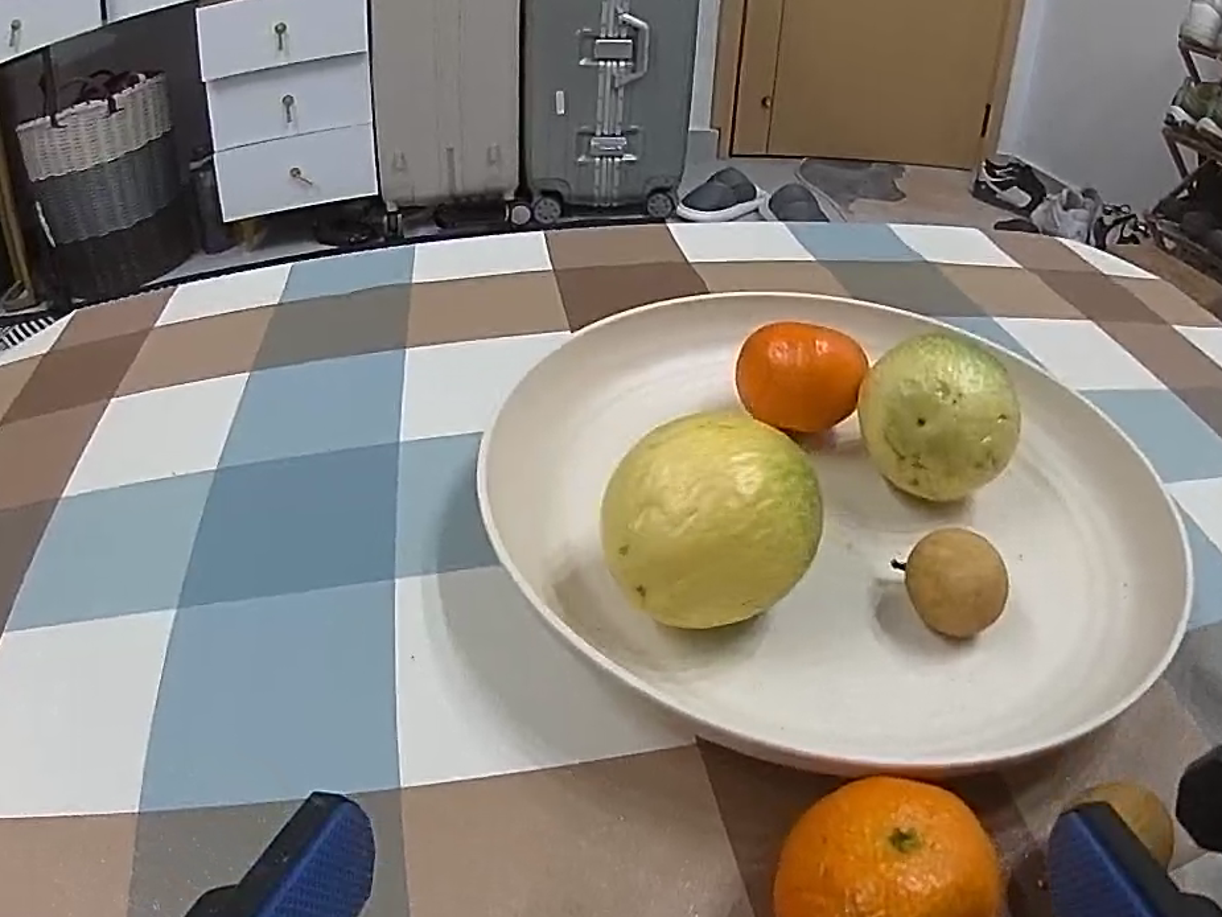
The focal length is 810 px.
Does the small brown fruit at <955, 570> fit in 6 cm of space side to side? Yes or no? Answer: yes
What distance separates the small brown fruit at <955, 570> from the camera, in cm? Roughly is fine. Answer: It's 21 cm away.
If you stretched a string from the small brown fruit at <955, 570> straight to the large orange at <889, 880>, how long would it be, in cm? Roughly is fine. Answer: My estimate is 10 cm.
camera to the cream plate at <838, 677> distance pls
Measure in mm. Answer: I'd say 217 mm.
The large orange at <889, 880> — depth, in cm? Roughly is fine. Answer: It's 14 cm away.
